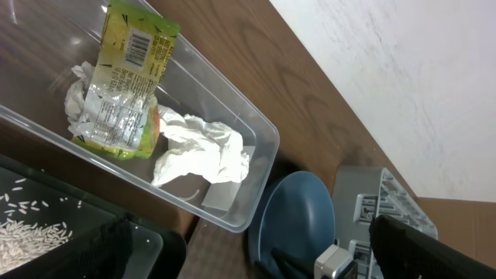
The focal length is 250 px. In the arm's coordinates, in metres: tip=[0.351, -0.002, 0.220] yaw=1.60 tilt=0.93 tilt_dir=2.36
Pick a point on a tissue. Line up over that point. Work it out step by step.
Tissue: at (205, 154)
Spot straight below the gripper: (94, 191)
Offset right in the image ≈ 0.094 m
Offset up in the image ≈ 0.041 m
Image right, in the arm's axes = (cos(yaw), sin(yaw)) = (cos(1.60), sin(1.60)) = (-0.029, 1.000)
Image up, in the arm's axes = (-sin(yaw), cos(yaw)) = (-1.000, -0.029)
Move = offset right · image right + offset up · image up = 0.094 · (-0.029, 1.000) + 0.041 · (-1.000, -0.029) = (-0.044, 0.093) m
New position = tip + move = (0.351, -0.002) + (-0.044, 0.093) = (0.307, 0.091) m
Length of the move = √((-0.044)² + 0.093²) = 0.103 m
Lined up already (within 0.02 m)? 0.103 ≥ 0.02, so no
